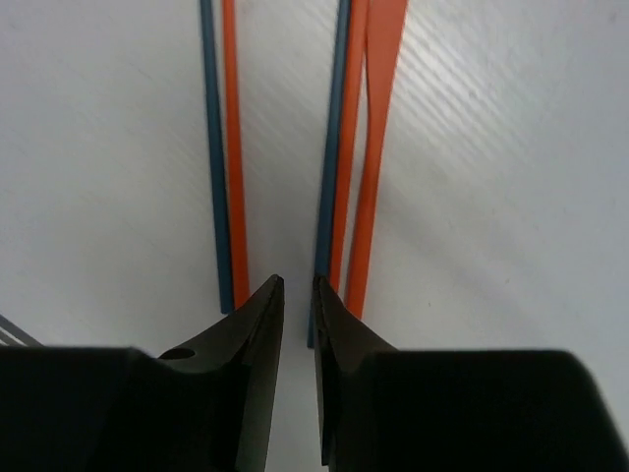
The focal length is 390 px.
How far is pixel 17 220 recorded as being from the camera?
0.189 m

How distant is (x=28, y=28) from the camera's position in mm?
160

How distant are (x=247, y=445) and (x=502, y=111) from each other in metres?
0.153

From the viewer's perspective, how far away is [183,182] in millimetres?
176

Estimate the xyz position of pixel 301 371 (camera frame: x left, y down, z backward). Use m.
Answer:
(0.007, 0.069, -0.205)

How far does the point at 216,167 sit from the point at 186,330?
0.293 ft

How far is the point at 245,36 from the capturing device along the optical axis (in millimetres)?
154

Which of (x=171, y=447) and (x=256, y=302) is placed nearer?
(x=171, y=447)

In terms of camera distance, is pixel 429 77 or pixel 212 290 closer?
pixel 429 77

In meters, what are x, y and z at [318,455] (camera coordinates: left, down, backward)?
(-0.002, 0.125, -0.223)

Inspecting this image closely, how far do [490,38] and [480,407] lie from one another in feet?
0.523

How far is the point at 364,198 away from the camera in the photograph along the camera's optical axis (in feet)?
0.558

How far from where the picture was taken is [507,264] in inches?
6.97

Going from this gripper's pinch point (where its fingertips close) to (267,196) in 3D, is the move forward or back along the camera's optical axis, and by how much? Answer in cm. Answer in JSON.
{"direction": "forward", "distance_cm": 2.6}

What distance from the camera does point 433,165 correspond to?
0.542ft

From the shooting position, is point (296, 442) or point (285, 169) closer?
point (285, 169)

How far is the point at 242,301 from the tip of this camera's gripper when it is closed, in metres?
0.052

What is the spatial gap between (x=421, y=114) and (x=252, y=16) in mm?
79

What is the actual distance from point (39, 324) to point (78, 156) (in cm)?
9.9

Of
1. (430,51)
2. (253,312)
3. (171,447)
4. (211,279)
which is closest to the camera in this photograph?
(171,447)

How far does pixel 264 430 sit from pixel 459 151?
13.1 cm

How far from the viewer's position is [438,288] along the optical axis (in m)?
0.184

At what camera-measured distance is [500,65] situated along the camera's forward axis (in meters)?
0.151

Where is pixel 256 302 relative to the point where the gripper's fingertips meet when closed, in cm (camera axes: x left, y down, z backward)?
(1.1, 0.1, 3.8)

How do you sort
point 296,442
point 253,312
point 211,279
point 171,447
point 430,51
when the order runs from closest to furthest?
point 171,447
point 253,312
point 430,51
point 211,279
point 296,442

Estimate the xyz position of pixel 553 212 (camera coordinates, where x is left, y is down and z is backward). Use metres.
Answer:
(-0.105, -0.013, -0.168)

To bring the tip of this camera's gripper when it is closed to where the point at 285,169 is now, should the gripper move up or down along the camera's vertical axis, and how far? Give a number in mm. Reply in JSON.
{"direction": "up", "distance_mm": 49}
